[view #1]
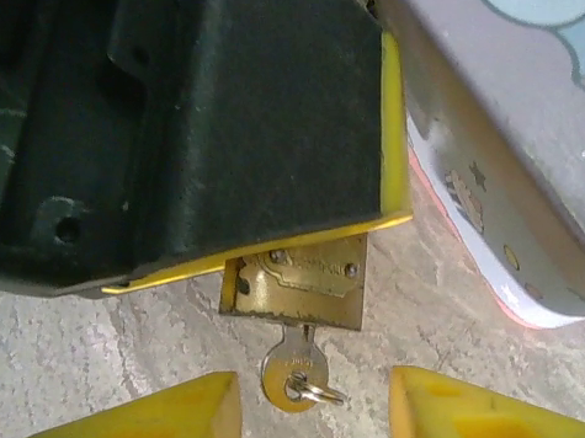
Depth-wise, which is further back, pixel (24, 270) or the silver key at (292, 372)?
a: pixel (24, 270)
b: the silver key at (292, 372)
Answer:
b
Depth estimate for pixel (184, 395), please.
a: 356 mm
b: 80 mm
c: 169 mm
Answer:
b
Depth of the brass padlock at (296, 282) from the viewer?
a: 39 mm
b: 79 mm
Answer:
b
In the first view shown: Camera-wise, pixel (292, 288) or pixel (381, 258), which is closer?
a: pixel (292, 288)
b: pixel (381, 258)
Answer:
a
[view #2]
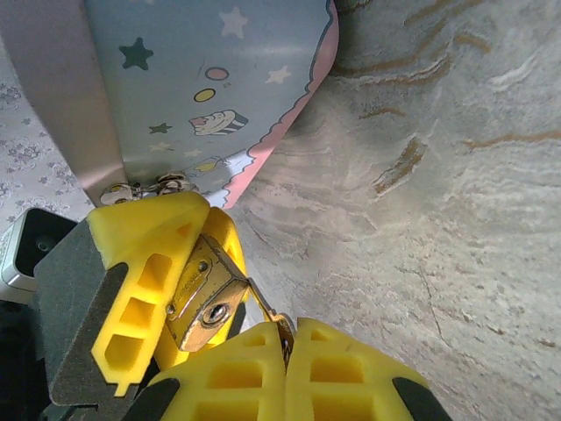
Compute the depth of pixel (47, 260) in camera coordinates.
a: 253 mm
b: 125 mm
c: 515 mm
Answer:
b
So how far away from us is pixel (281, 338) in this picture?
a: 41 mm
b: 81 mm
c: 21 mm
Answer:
b
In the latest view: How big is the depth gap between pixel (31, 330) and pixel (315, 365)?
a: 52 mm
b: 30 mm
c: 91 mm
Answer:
a
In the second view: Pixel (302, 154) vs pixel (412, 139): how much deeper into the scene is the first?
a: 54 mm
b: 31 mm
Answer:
a
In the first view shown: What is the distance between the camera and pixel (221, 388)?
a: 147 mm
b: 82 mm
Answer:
b
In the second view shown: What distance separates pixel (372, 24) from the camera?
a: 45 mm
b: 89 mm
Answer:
b
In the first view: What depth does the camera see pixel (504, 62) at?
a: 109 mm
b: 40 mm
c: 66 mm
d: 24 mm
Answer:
c
